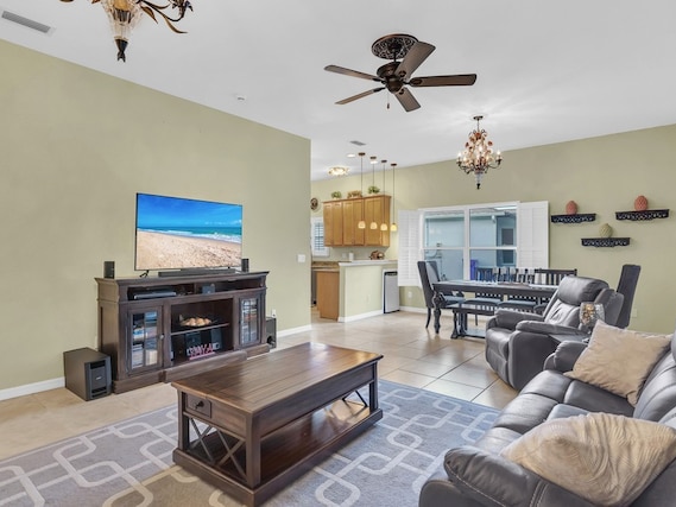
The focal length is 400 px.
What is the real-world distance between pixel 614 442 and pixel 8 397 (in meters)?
4.17

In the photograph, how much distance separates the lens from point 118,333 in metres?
3.39

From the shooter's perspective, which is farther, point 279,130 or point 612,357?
point 279,130

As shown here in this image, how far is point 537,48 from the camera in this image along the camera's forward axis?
11.3ft

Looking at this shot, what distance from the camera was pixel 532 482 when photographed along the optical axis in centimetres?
111

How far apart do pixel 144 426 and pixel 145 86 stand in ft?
10.9

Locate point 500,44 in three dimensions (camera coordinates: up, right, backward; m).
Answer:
(1.76, 1.37, -3.40)

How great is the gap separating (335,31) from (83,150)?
256cm

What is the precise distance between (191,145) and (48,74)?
1.46 metres

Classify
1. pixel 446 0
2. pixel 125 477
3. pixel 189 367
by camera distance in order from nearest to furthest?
1. pixel 125 477
2. pixel 446 0
3. pixel 189 367

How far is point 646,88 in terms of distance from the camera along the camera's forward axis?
431 centimetres

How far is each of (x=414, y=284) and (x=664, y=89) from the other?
4.62 metres

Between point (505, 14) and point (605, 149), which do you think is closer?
point (505, 14)

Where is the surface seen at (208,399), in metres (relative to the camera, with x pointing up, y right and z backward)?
(-0.79, -0.70, -2.11)

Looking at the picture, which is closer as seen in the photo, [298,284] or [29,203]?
[29,203]

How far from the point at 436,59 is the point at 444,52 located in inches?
5.4

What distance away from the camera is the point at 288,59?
360cm

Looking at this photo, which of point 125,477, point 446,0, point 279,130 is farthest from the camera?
point 279,130

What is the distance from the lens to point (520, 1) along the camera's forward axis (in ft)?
9.28

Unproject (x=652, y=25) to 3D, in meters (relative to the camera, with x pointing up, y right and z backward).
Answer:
(1.75, 2.41, -3.13)

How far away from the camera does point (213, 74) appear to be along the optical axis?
3850 millimetres

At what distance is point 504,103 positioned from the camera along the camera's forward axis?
187 inches

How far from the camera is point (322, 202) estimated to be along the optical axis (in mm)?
9523
